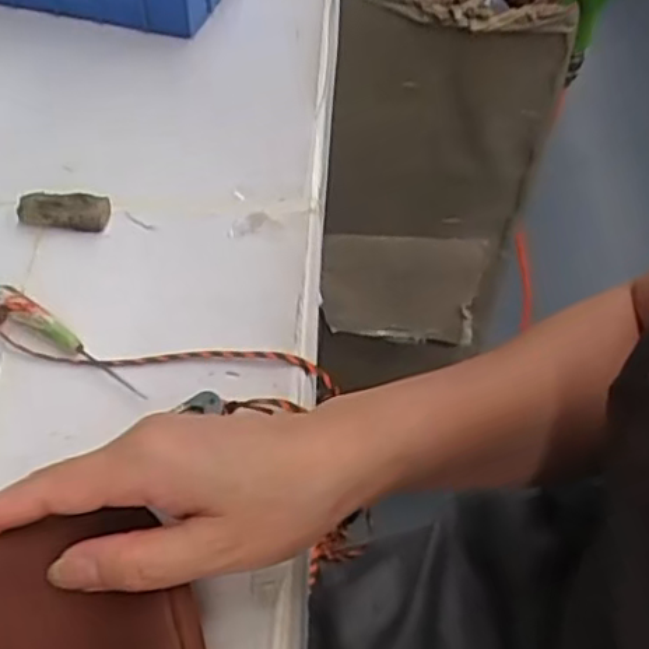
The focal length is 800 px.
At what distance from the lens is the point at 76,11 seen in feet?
1.96

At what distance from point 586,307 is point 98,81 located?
35.4 centimetres

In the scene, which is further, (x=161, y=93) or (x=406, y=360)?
(x=406, y=360)

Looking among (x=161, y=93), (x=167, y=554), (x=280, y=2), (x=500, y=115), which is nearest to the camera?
(x=167, y=554)

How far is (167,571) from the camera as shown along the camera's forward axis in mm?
280

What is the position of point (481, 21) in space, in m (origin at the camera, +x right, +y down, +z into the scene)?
(0.142, -0.273, 0.743)

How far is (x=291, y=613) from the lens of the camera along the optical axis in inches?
13.21

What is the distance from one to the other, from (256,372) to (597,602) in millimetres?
188

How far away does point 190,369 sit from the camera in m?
0.41

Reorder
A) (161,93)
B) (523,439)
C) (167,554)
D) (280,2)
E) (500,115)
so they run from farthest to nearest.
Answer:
(500,115) > (280,2) > (161,93) > (523,439) > (167,554)

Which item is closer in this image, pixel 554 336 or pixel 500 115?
pixel 554 336

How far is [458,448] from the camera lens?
333mm

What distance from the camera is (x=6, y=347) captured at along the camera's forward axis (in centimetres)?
41.5

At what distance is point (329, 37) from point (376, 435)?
14.71 inches

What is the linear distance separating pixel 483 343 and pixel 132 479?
2.873ft

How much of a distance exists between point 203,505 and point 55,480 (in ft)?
0.18

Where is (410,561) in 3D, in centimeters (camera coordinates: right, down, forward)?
(5.6, 15.6, 52.2)

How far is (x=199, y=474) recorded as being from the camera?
0.28 m

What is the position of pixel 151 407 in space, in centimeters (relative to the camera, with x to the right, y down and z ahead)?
(-8.5, 4.1, 39.1)

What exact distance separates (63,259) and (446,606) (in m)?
0.31

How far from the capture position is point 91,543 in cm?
28.6

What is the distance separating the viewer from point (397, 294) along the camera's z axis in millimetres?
999

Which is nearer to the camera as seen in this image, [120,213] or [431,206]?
[120,213]
